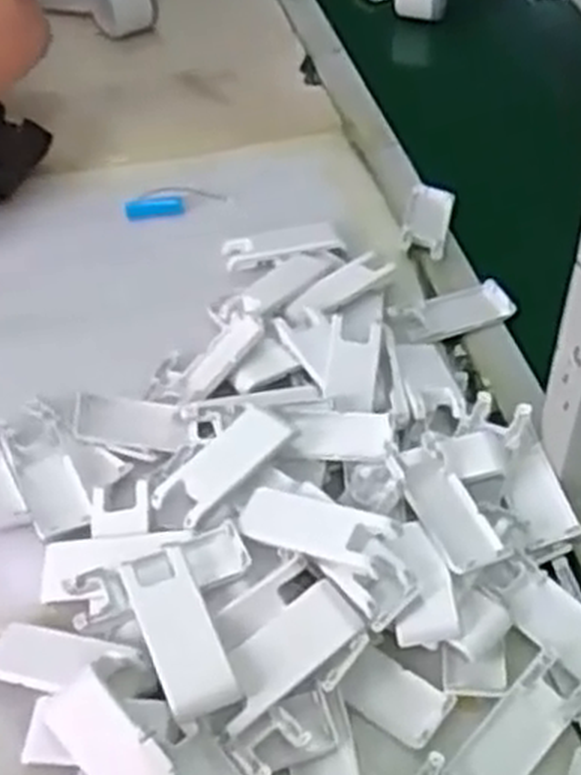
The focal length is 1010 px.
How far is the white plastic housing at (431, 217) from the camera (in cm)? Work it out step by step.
Edges: (448, 191), (432, 260)
Physical span ≈ 6.3 cm
Apparent span = √((448 - 432)² + (260 - 191)²) = 71 px
Distance = focal length × physical span / apparent span = 1010 × 6.3 / 71 = 89.6 cm
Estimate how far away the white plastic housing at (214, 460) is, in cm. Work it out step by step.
Edges: (158, 519), (276, 414)
Physical span ≈ 10.4 cm
Apparent span = √((276 - 158)² + (519 - 414)²) = 158 px
Distance = focal length × physical span / apparent span = 1010 × 10.4 / 158 = 66.5 cm
